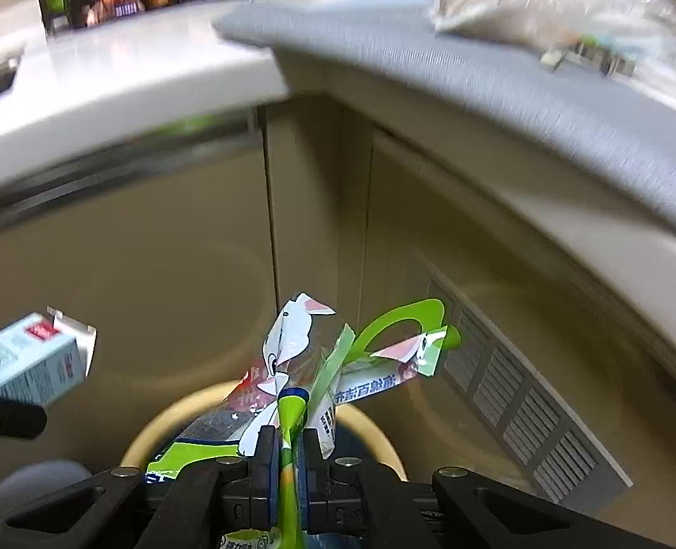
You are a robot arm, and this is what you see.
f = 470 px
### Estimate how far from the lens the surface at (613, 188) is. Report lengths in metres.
Roughly 0.171m

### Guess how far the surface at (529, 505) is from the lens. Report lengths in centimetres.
Roughly 7.3cm

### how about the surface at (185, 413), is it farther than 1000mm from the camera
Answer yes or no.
No

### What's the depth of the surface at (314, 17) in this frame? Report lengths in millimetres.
Roughly 302mm

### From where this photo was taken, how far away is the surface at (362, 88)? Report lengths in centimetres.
Roughly 29.8cm

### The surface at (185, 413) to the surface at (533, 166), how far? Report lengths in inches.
Roughly 15.1in

